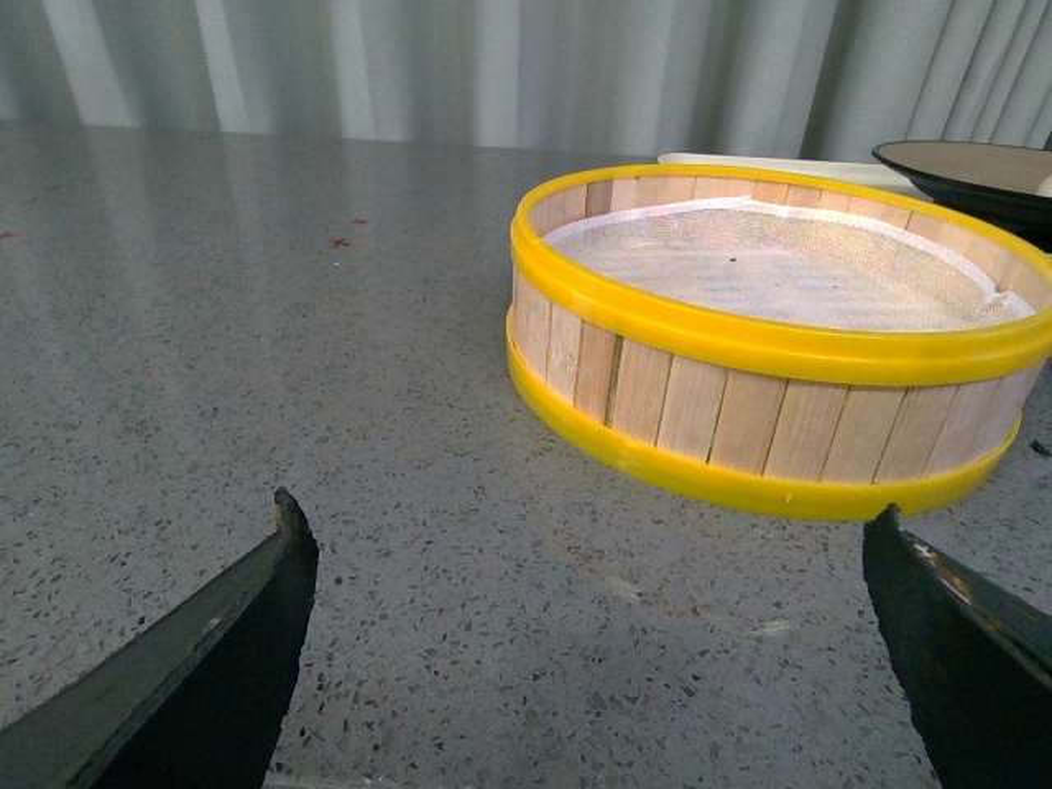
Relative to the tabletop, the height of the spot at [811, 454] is 1.0 inches.
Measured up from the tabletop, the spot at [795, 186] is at 2.4 inches.
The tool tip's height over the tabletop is 2.8 inches.
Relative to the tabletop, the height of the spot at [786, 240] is 1.3 inches.
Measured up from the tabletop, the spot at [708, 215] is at 1.6 inches.
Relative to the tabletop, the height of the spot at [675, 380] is 1.7 inches.
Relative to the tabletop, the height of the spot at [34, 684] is 0.0 inches.
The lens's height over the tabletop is 5.6 inches.
